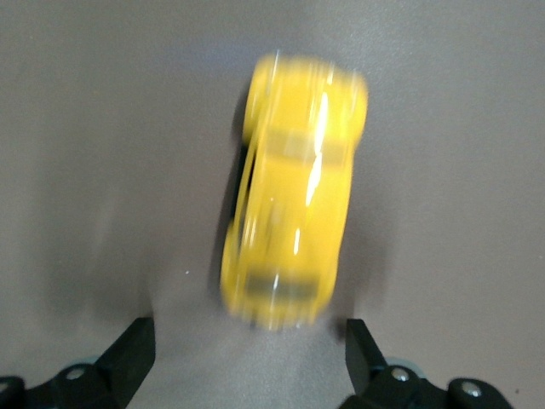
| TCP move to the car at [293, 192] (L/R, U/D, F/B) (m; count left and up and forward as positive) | [-0.017, 0.070, -0.042] |
